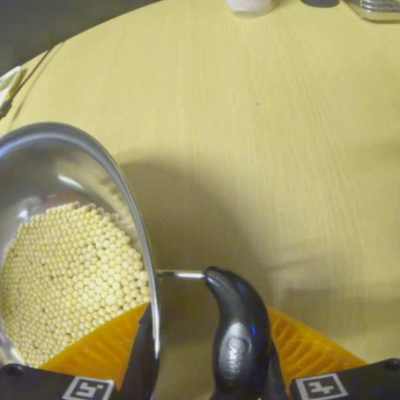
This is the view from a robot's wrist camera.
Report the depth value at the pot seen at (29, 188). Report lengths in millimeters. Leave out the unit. 210
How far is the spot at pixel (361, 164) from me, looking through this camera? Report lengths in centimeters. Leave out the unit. 18.9
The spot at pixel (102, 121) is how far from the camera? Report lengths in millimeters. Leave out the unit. 310
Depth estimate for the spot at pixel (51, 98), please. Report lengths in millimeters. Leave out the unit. 384
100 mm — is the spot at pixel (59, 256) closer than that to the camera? no
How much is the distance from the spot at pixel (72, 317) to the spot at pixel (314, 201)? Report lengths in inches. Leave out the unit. 8.1
